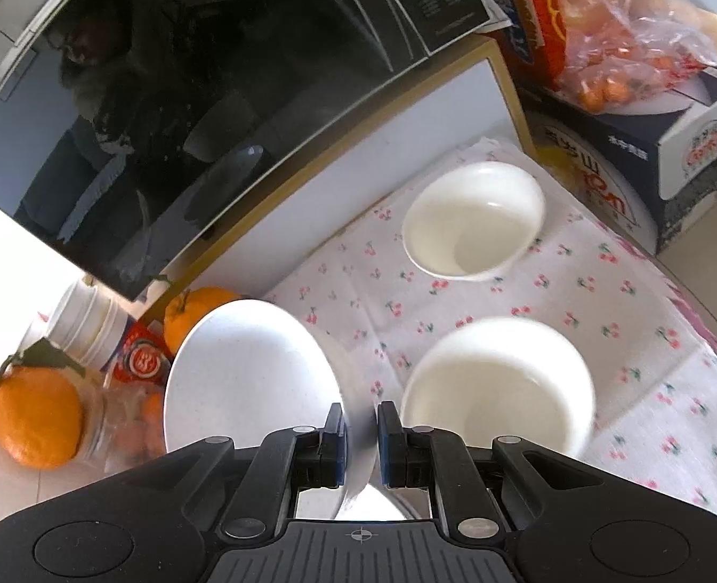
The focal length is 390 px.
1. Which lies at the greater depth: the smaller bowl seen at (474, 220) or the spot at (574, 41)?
the spot at (574, 41)
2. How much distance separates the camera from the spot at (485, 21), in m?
0.287 metres
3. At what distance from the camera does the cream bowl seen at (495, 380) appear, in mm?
255 millimetres
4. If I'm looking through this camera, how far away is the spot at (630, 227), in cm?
53.8 centimetres
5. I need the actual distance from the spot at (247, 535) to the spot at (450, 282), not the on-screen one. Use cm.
29.2 centimetres
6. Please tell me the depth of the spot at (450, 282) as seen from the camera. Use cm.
32.5 centimetres
